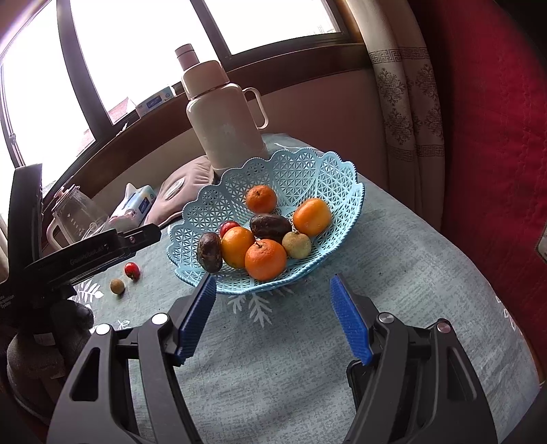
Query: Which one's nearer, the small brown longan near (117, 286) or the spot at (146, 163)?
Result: The small brown longan near (117, 286)
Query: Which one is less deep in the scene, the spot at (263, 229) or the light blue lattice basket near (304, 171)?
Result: The spot at (263, 229)
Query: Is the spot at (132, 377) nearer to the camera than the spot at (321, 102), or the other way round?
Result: The spot at (132, 377)
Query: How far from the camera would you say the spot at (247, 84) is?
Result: 21 inches
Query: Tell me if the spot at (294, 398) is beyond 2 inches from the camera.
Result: Yes
